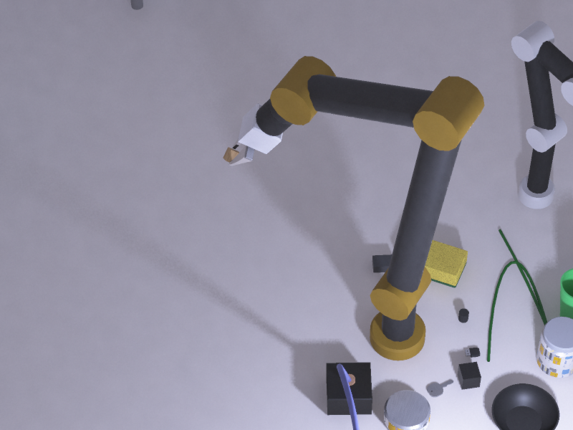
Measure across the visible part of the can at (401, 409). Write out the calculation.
True size ≈ 8.4 cm
Edges: (384, 409), (430, 409)
Size in pixels = 430 − 384 = 46 px
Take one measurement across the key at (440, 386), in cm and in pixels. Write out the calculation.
True size ≈ 5.1 cm
Edges: (429, 393), (452, 381)
Size in pixels = √((452 − 429)² + (393 − 381)²) = 26 px
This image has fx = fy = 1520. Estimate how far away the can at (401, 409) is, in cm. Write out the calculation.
Distance = focal length × true size ÷ size in pixels = 1520 × 8.4 ÷ 46 = 277.6 cm
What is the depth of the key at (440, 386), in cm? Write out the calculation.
Distance = focal length × true size ÷ size in pixels = 1520 × 5.1 ÷ 26 = 298.2 cm
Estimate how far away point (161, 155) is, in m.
3.221
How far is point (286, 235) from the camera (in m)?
3.079
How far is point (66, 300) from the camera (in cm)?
298.5
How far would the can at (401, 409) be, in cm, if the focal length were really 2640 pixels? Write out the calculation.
Distance = focal length × true size ÷ size in pixels = 2640 × 8.4 ÷ 46 = 482.1 cm
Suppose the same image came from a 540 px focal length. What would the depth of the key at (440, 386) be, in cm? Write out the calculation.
Distance = focal length × true size ÷ size in pixels = 540 × 5.1 ÷ 26 = 105.9 cm
